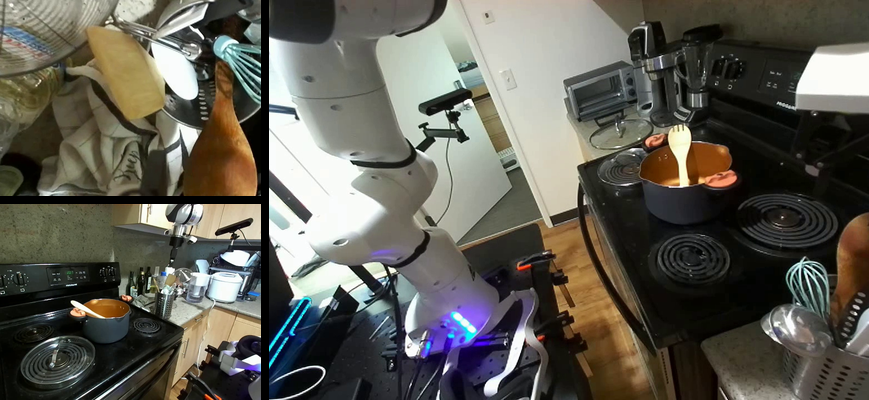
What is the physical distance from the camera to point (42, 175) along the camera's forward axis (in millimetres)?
549

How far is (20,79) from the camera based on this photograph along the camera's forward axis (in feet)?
1.271

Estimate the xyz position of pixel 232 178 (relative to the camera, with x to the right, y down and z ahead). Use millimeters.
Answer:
(82, 64, 273)

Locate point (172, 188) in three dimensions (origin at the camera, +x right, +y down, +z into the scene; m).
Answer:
(0.063, 0.136, 0.530)

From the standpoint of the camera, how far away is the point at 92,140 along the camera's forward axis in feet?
1.632

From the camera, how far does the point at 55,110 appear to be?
50.1cm

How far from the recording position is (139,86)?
0.240 meters

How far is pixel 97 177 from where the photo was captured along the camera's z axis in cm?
50.2

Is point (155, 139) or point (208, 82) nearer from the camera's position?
point (208, 82)

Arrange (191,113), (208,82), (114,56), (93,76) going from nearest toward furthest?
(114,56)
(191,113)
(208,82)
(93,76)

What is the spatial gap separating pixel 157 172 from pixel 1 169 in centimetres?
43.7

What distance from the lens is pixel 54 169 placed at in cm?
53.3

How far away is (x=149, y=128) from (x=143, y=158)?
4.5 cm

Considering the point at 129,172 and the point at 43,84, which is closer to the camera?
the point at 43,84

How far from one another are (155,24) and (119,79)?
0.281 m

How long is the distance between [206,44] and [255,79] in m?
0.090

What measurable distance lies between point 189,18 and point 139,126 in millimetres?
261

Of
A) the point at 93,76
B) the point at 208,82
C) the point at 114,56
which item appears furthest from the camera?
the point at 93,76

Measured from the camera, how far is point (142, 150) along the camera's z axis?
0.516 meters

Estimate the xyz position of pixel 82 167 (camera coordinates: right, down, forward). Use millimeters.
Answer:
(-64, 97, 505)

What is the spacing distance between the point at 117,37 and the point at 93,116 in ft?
0.883

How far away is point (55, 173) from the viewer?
0.530 meters

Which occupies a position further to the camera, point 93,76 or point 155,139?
point 155,139
